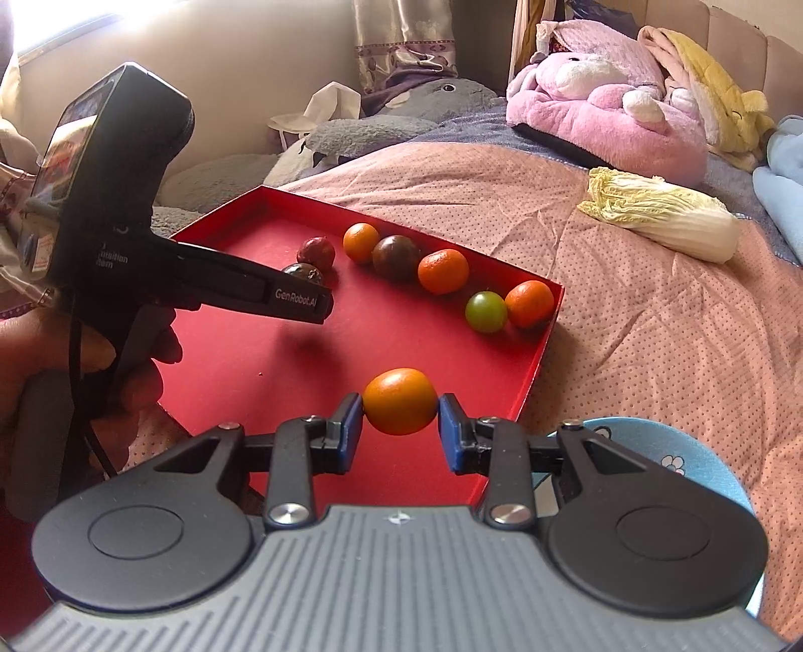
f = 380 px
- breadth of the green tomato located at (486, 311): 3.0 cm
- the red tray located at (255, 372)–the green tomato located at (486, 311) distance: 16.8 cm
